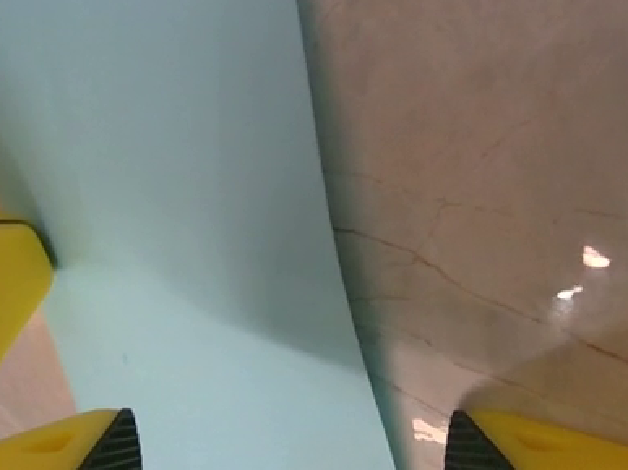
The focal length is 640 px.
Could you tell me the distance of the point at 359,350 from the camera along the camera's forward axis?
0.099 meters

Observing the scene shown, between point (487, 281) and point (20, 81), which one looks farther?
point (20, 81)

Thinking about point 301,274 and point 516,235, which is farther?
point 301,274

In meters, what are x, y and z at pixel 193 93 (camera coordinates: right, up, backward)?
(-0.018, 0.022, -0.095)

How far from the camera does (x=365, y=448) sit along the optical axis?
0.108 metres

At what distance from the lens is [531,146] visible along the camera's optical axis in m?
0.070

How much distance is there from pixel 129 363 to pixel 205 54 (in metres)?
0.080

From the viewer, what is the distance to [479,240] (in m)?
0.079

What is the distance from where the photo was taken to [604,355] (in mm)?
76

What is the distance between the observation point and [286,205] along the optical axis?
0.310 ft

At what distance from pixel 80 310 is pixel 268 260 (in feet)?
0.211

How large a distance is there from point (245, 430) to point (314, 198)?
0.190 feet

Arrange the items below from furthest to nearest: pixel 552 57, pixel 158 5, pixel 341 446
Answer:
pixel 341 446 > pixel 158 5 > pixel 552 57

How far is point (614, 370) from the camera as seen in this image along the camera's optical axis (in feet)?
0.252

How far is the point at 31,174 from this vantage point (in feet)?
0.431

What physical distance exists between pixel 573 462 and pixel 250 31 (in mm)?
66

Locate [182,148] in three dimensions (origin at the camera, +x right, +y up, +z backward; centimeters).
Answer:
(-2.1, 1.4, -10.2)

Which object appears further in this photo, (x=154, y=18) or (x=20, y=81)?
(x=20, y=81)

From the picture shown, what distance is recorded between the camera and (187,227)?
110 millimetres

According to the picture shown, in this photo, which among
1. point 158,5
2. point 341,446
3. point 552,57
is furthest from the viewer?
point 341,446

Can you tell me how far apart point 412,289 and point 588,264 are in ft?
0.076

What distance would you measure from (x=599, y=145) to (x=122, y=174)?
80 mm

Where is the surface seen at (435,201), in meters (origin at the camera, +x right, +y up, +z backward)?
(0.015, 0.004, -0.080)
